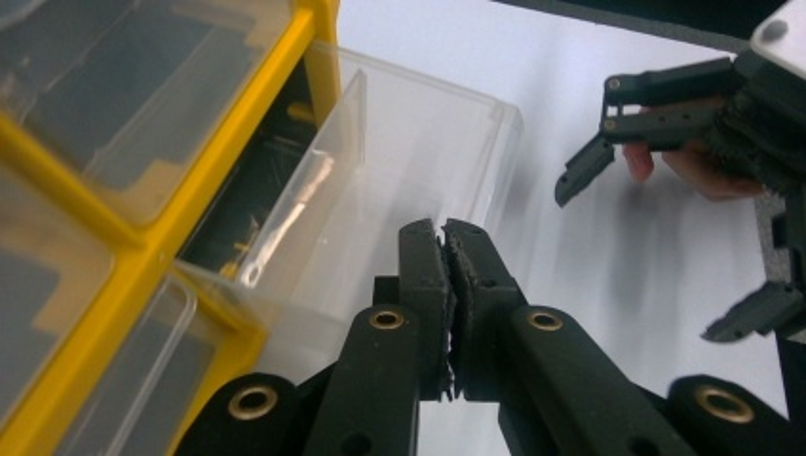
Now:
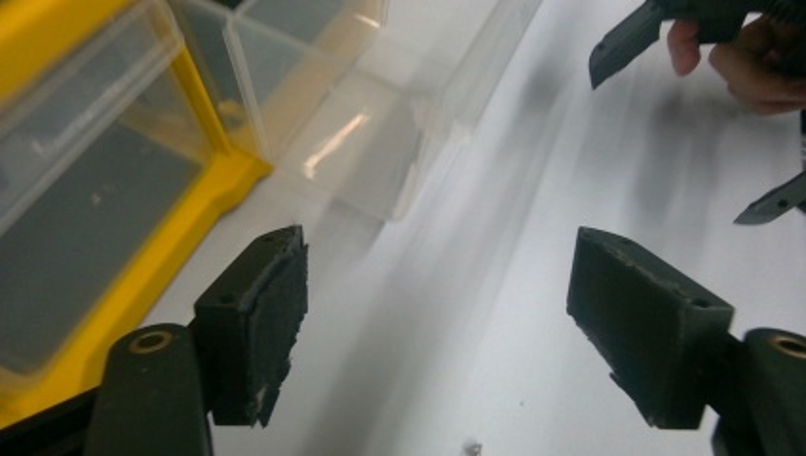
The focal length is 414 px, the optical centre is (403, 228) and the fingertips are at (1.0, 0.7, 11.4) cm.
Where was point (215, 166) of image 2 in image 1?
[224, 341]
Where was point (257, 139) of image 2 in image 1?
[254, 311]
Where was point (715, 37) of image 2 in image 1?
[665, 147]
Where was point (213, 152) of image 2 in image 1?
[221, 332]
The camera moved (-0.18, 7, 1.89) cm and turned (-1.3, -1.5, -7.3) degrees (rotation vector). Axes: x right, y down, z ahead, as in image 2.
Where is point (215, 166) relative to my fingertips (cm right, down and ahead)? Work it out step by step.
In image 1: (224, 341)
Lens distortion: small
Corrected for the turn = (224, 341) rotated by (1.3, 1.5, 7.3) degrees = (226, 307)
Shift in y = 307 − 166 = 141 px
Pixels from centre = 307 − 228 = 79 px
Depth = (focal length × move down − pixels from centre × move ahead) ÷ shift = (414 × 7 − 79 × 1.89) ÷ 141 = (2898 − 149.31) ÷ 141 = 2748.69 ÷ 141 = 19.5 cm
Right of the camera = (x − centre x) × depth ÷ focal length = (215 − 403) × 19.5 ÷ 414 = -8.9 cm
Down from the camera = (y − centre y) × depth ÷ focal length = (166 − 228) × 19.5 ÷ 414 = -2.9 cm
From the fingertips = (right, down, depth) − fingertips = (-8.9, -2.9, 19.5) − (1.0, 0.7, 11.4) = (-9.9, -3.6, 8.1) cm
Between the fingers? no
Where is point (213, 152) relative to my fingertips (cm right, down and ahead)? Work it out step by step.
In image 1: (221, 332)
Lens distortion: small
Corrected for the turn = (221, 332) rotated by (1.3, 1.5, 7.3) degrees = (224, 298)
Shift in y = 298 − 152 = 146 px
Pixels from centre = 298 − 228 = 70 px
Depth = (focal length × move down − pixels from centre × move ahead) ÷ shift = (414 × 7 − 70 × 1.89) ÷ 146 = (2898 − 132.3) ÷ 146 = 2765.7 ÷ 146 = 18.9 cm
Right of the camera = (x − centre x) × depth ÷ focal length = (213 − 403) × 18.9 ÷ 414 = -8.7 cm
Down from the camera = (y − centre y) × depth ÷ focal length = (152 − 228) × 18.9 ÷ 414 = -3.5 cm
From the fingertips = (right, down, depth) − fingertips = (-8.7, -3.5, 18.9) − (1.0, 0.7, 11.4) = (-9.7, -4.2, 7.5) cm
Between the fingers? no
